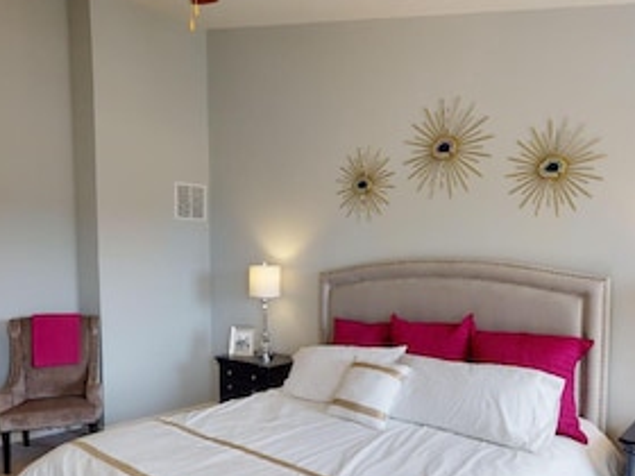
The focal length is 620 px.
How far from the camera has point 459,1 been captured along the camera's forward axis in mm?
3653

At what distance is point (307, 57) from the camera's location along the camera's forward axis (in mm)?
4539

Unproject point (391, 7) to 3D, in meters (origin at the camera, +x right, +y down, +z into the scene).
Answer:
(0.45, -1.38, 3.94)

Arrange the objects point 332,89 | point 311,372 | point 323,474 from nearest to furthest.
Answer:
point 323,474, point 311,372, point 332,89

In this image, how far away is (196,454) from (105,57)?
3197mm

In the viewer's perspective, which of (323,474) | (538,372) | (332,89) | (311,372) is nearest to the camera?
(323,474)

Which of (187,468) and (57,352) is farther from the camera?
(57,352)

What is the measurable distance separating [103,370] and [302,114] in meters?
2.39

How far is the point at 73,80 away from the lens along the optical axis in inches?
189

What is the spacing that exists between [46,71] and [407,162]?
2767 millimetres

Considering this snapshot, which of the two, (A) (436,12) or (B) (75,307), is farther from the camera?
(B) (75,307)

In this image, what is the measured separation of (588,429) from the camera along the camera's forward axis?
3069 mm

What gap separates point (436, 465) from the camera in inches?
97.5

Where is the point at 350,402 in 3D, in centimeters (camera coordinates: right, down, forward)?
(17, 86, 312)

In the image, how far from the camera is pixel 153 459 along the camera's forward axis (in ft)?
8.31

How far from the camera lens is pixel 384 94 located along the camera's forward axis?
415cm

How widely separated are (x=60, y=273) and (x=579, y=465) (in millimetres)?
3841

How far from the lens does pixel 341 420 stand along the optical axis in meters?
3.10

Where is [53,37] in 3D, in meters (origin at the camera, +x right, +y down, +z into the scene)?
(-1.95, -1.46, 4.73)

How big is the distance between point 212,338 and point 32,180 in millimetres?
1853

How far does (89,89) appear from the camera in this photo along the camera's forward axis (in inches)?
182

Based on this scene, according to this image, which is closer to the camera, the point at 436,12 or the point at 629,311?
the point at 629,311

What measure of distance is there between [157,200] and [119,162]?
0.41 metres
